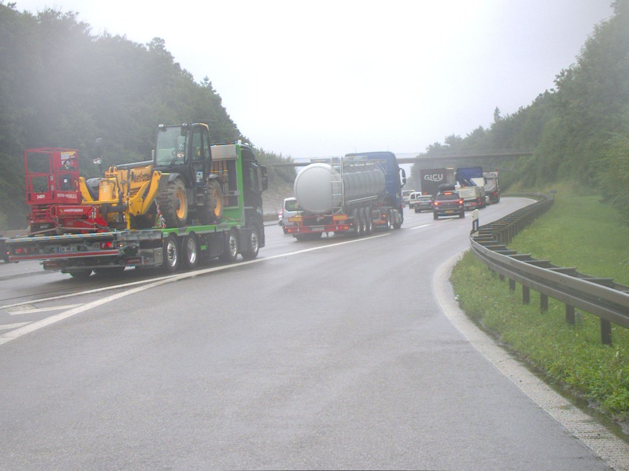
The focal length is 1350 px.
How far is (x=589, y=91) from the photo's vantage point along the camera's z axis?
63.9 meters

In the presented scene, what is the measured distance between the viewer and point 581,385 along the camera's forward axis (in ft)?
36.1

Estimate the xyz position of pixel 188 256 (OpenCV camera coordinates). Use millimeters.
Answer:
(-2951, 500, 31481)

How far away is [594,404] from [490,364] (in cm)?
250

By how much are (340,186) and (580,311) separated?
36.9 meters

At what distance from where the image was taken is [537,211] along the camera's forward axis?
52.7 metres

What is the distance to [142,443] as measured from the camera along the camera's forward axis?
8.81m

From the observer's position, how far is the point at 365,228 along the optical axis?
2068 inches

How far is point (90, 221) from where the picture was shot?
29.5 m

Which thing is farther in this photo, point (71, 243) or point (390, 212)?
point (390, 212)

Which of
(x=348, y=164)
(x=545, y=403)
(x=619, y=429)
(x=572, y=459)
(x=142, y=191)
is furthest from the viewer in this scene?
(x=348, y=164)

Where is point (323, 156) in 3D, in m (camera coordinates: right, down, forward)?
(0.36, -3.10, 53.23)

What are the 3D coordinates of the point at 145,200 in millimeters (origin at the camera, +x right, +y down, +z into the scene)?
(-3939, -816, 31375)

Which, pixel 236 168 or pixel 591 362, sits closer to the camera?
pixel 591 362

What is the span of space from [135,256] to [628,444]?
20.8 m

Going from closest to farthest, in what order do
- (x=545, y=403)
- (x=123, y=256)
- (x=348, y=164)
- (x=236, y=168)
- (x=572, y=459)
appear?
(x=572, y=459) < (x=545, y=403) < (x=123, y=256) < (x=236, y=168) < (x=348, y=164)

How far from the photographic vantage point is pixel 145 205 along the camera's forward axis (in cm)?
3139

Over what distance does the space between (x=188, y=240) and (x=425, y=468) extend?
2344 cm

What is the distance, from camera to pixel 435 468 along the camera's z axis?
7859 millimetres

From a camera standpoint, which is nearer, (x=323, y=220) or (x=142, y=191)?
(x=142, y=191)

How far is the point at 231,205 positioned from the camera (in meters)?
35.1

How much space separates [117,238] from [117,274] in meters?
2.48

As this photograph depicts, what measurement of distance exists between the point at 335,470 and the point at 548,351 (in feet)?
18.0
